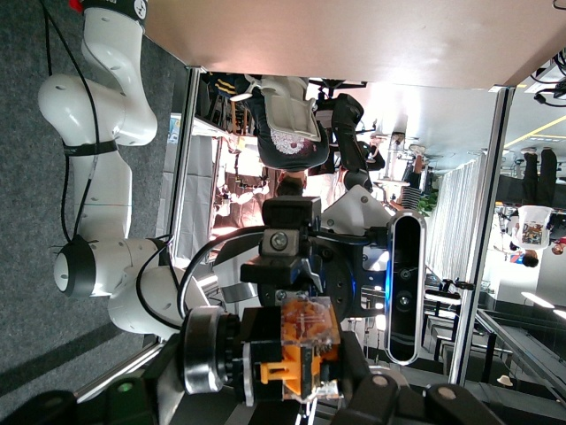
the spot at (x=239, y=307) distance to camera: 339 millimeters
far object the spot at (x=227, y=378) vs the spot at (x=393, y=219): The spot at (x=393, y=219)
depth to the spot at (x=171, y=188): 1502 millimeters
